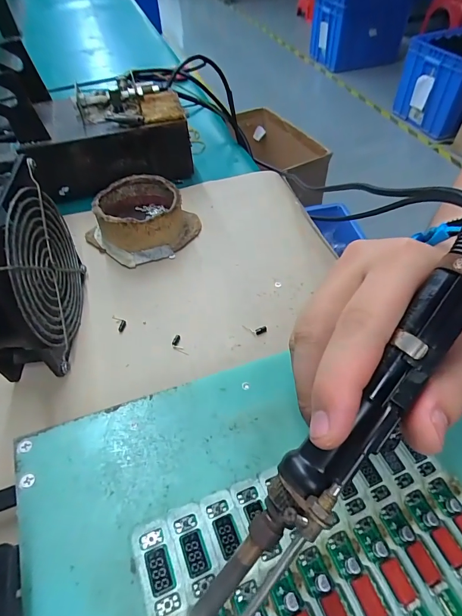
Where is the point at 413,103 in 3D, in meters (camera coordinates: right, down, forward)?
(0.980, -1.098, 1.921)

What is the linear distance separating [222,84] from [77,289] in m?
0.318

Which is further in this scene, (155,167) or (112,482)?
(155,167)

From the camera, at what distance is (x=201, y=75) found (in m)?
0.434

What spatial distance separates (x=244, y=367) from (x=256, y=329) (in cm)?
6.3

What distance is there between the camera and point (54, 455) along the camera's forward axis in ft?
0.610

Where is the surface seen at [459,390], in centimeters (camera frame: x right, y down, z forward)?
(9.2, 3.3, 14.4)

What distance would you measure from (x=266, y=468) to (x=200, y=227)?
25.3cm

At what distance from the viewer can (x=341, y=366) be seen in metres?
0.137

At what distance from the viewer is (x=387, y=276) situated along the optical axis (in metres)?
0.155

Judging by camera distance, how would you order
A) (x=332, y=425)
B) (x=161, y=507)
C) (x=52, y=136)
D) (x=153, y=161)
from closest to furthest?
(x=332, y=425)
(x=161, y=507)
(x=52, y=136)
(x=153, y=161)

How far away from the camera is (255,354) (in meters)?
0.281

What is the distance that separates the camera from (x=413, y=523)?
7.23 inches

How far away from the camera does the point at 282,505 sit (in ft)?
0.457

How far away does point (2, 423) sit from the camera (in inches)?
10.02

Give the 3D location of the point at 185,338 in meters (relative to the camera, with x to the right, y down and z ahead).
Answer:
(-0.037, 0.024, 0.291)

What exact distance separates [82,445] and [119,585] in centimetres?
6.6

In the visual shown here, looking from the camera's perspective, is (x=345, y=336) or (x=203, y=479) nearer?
(x=345, y=336)

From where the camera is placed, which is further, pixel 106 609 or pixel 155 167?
pixel 155 167

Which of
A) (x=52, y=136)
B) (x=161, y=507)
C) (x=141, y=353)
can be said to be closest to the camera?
(x=161, y=507)

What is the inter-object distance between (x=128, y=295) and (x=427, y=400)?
255 mm

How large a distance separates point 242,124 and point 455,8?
1.672m

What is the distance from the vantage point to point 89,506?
0.566 feet
